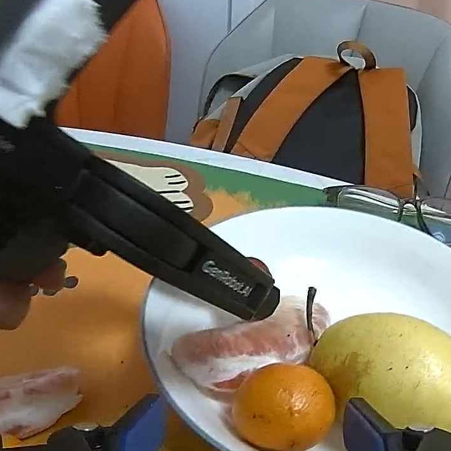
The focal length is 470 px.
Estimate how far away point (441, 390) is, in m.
0.17
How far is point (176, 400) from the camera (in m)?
0.19
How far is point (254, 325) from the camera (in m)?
0.23
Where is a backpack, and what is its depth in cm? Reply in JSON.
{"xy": [318, 114], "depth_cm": 65.2}
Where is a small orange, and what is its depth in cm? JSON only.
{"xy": [283, 406], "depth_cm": 18.4}
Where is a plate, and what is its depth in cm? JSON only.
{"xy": [364, 263], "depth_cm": 30.4}
